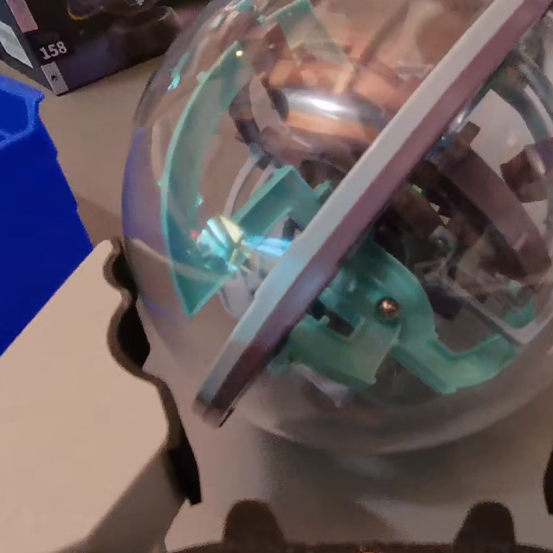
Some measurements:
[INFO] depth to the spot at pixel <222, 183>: 10.2 cm
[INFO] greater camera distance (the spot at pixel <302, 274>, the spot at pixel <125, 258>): the spot at pixel <125, 258>
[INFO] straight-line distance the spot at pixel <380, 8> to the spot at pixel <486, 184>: 4.8 cm
